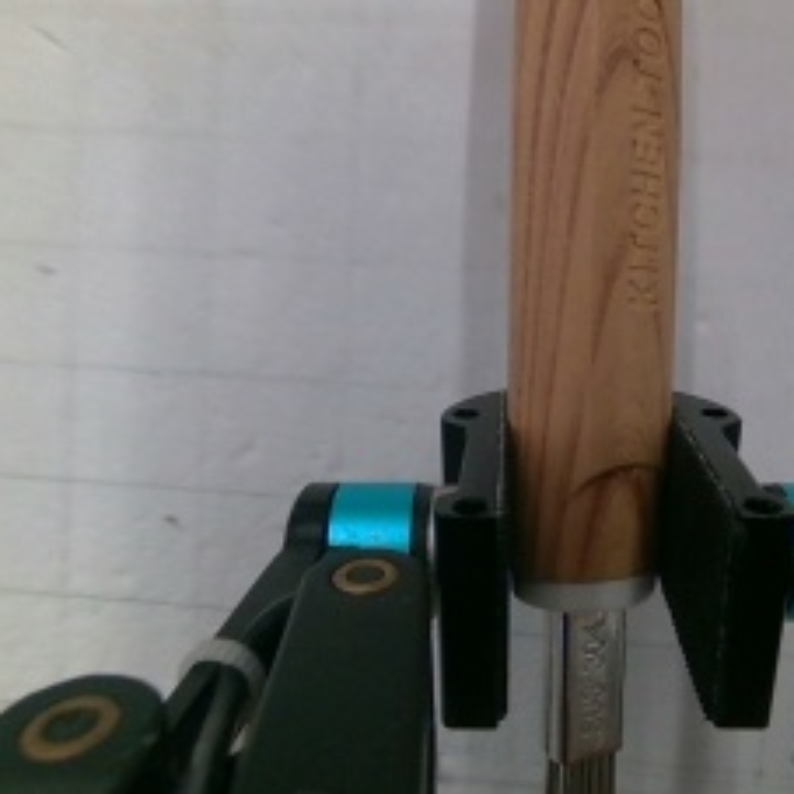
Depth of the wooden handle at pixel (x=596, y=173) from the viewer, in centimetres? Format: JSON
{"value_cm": 8.6}

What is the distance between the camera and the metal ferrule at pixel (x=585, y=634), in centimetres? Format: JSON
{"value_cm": 9.0}

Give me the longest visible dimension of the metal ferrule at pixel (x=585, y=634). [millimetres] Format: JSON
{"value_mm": 18}

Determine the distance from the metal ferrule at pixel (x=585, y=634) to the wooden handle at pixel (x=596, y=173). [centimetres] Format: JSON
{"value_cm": 5.3}

